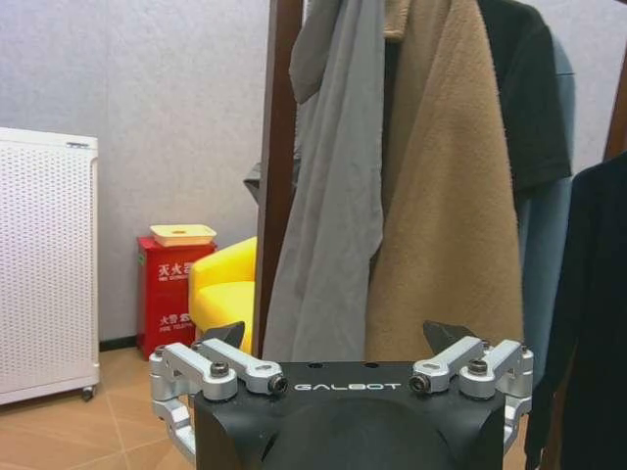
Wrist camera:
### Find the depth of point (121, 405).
That's 1.58 metres.

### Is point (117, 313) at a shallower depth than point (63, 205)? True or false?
false

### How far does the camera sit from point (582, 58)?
The camera is 1.42 metres from point (582, 58).

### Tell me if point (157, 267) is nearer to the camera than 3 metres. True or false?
true

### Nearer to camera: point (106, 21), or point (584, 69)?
Point (584, 69).

